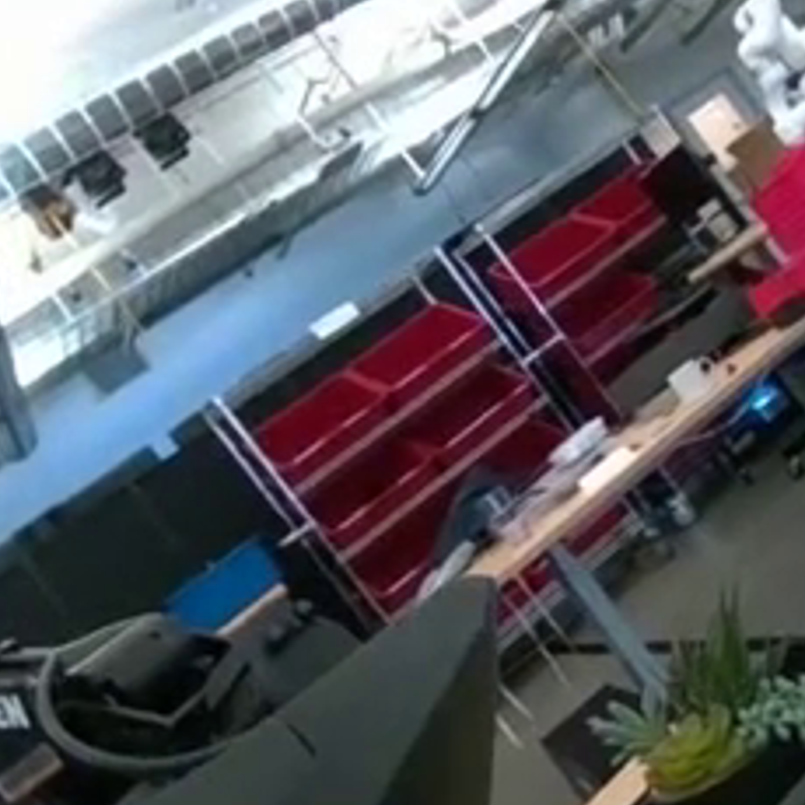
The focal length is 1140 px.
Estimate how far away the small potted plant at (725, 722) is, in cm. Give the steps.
Actual span ≈ 11.2 cm
Edge pixels: (652, 794), (783, 667)
Apparent span = √((783 − 652)² + (794 − 667)²) = 182 px
Depth = focal length × actual span ÷ apparent span = 1140 × 11.2 ÷ 182 = 70.2 cm
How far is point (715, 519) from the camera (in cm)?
503.0
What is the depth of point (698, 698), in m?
0.704
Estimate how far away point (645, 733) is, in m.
0.725
